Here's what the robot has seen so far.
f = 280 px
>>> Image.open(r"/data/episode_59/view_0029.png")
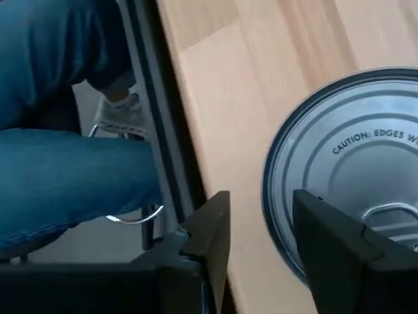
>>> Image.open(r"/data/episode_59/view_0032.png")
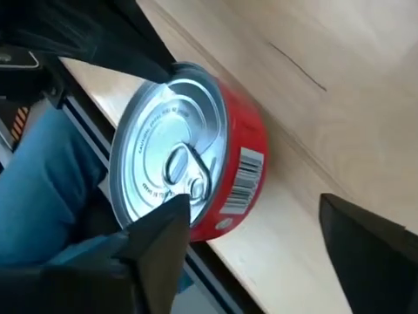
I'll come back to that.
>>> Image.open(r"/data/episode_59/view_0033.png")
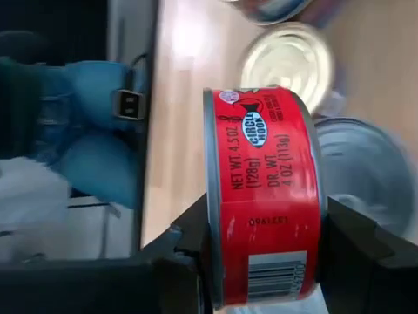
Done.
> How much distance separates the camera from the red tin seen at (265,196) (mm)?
76
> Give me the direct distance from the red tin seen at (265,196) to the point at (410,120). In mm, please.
222
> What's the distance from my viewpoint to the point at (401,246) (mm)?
61
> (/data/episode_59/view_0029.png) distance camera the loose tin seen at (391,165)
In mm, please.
95
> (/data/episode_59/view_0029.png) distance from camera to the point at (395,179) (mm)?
95
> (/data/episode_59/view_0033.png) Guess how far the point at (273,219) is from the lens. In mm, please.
76
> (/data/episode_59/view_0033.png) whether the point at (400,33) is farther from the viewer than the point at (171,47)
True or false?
false
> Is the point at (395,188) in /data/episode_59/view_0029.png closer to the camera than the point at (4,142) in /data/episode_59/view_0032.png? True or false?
true
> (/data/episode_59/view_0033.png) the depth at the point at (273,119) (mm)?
87
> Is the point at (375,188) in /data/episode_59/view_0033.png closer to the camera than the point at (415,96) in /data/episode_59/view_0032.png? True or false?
false
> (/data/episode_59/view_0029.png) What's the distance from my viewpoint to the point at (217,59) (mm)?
169
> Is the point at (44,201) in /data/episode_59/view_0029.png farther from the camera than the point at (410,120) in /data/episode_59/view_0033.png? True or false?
true
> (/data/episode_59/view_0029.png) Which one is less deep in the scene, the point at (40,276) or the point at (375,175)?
point at (40,276)
